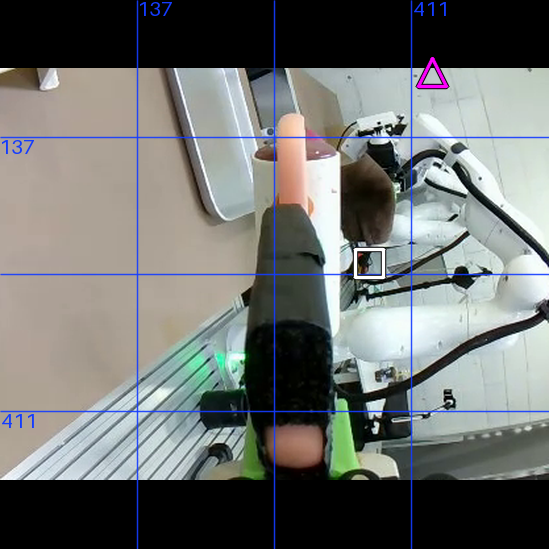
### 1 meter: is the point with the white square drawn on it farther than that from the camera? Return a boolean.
true

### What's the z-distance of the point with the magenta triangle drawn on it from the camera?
Around 3.348 meters.

